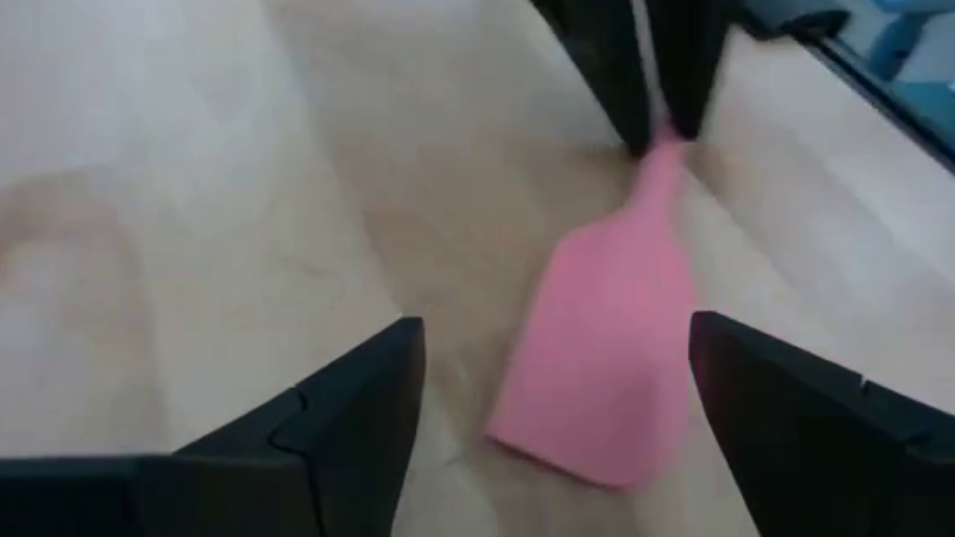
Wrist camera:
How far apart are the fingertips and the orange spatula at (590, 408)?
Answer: 1.7 centimetres.
